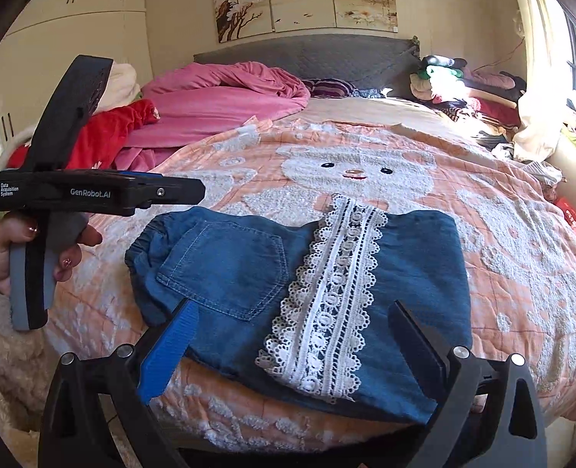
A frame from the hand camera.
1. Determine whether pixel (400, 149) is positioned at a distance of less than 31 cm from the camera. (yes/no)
No
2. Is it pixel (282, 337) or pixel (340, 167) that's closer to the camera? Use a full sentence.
Pixel (282, 337) and pixel (340, 167) differ in depth, and the closer of them is pixel (282, 337).
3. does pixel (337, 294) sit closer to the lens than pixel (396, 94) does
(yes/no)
Yes
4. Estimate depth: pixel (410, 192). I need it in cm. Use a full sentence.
The camera is separated from pixel (410, 192) by 35.0 cm.
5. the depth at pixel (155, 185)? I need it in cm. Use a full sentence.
Pixel (155, 185) has a depth from the camera of 12.4 cm.
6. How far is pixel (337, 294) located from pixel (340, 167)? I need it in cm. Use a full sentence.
Taking depth into account, pixel (337, 294) and pixel (340, 167) are 31.2 cm apart.
